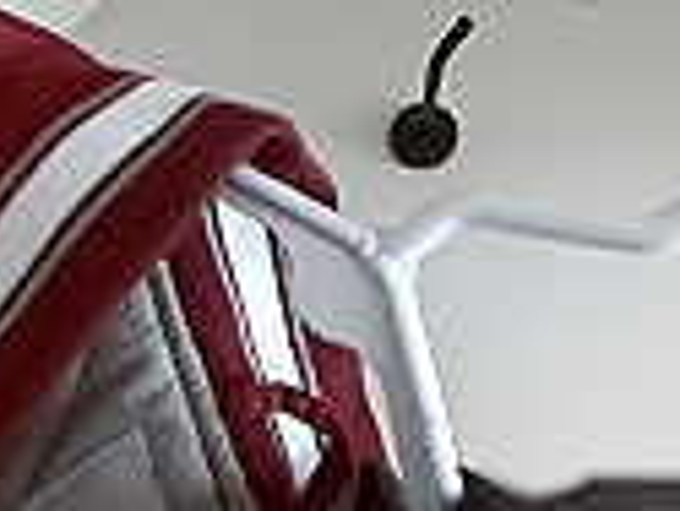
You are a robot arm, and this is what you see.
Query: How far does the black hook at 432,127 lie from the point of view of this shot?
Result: Estimated at 30.2 cm.
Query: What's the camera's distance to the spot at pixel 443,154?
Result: 30.2 cm, roughly.
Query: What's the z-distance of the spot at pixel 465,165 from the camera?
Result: It's roughly 31.2 cm from the lens.
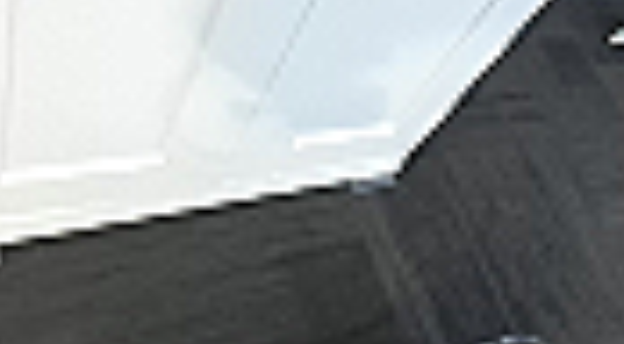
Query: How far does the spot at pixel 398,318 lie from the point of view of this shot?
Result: Estimated at 114.0 cm.
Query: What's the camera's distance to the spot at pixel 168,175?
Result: 99.1 cm, roughly.
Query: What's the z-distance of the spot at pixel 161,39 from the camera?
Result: It's roughly 71.7 cm from the lens.
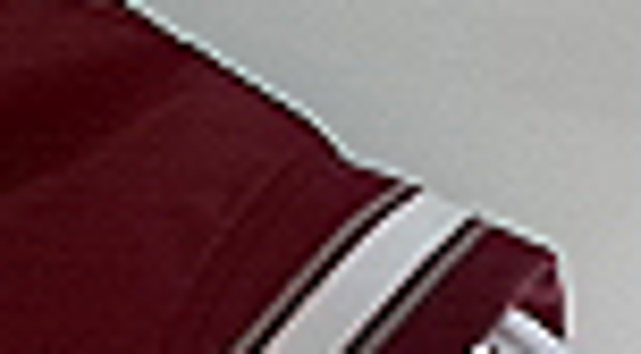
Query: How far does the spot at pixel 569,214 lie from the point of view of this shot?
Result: Estimated at 22.2 cm.
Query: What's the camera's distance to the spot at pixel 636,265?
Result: 21.3 cm, roughly.
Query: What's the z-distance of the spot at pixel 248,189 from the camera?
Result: It's roughly 17.6 cm from the lens.
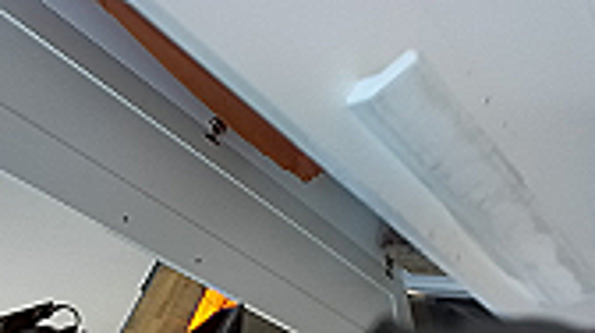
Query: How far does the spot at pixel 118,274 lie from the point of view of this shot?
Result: Estimated at 199.8 cm.
